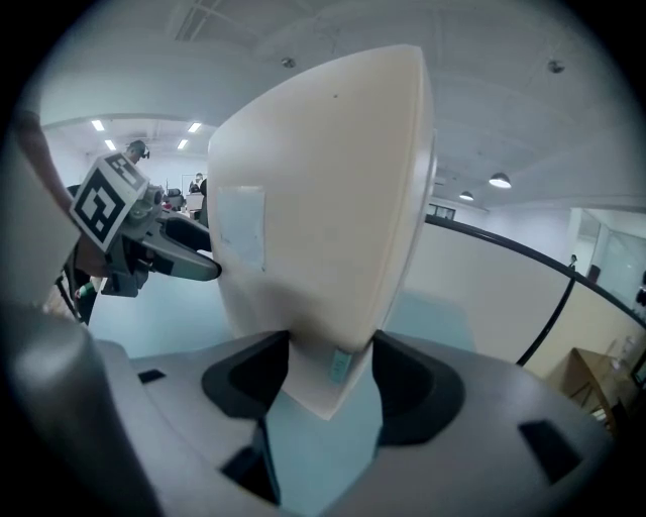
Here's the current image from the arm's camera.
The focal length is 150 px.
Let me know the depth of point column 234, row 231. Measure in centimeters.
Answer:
11.2 cm
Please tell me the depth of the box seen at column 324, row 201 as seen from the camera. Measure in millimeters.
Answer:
70 mm
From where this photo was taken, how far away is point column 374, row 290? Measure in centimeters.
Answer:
6.7 cm
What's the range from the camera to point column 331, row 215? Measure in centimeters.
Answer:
7.0 cm
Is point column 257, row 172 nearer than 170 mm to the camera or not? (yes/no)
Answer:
yes
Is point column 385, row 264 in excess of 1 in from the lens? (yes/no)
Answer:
yes
